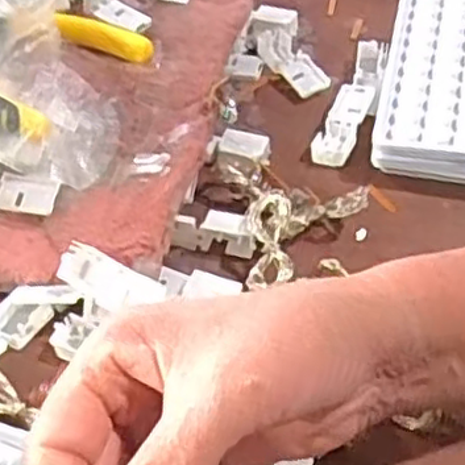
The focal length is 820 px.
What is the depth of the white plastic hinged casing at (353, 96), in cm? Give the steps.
Opposite edges: (383, 42), (324, 168)
Real size ~ 7.8 cm
Size in pixels = sqrt((383 - 324)**2 + (168 - 42)**2) = 139 px
Depth = focal length * real size / size in pixels = 820 * 7.8 / 139 = 46.0 cm
